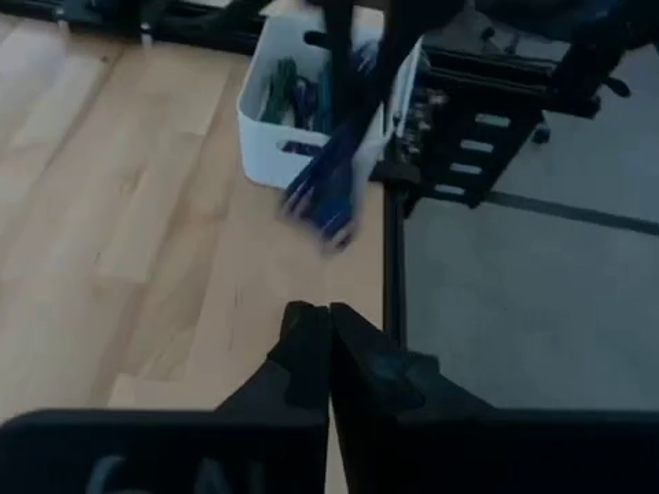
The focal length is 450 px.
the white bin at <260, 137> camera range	0.41 meters.
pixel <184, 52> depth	0.56 meters.
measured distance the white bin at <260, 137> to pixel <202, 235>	0.10 meters.
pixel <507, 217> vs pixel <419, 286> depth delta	0.27 meters.
